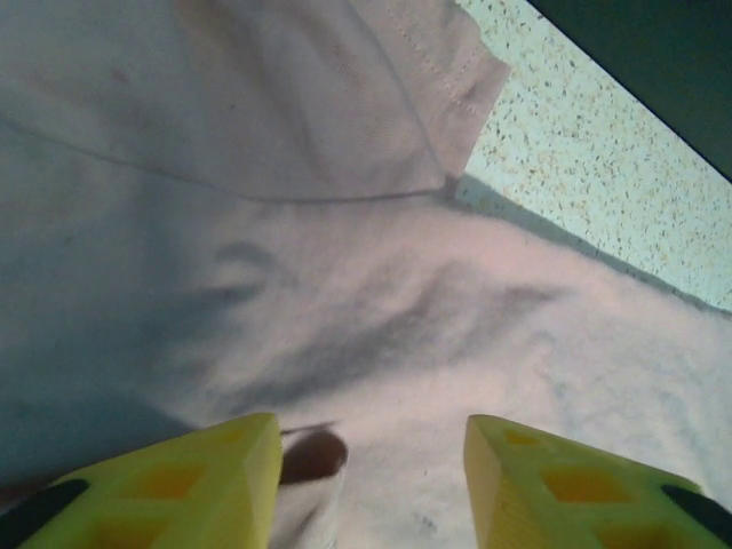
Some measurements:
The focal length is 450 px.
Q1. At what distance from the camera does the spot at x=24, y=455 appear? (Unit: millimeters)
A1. 103 mm or so.

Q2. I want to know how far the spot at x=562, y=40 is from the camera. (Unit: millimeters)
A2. About 212 mm from the camera.

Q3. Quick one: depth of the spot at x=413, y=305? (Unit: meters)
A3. Its depth is about 0.163 m.

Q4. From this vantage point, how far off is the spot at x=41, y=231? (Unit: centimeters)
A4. That's 10.6 cm.

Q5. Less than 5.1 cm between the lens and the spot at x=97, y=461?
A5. No

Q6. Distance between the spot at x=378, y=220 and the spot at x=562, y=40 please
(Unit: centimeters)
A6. About 14.2 cm apart.

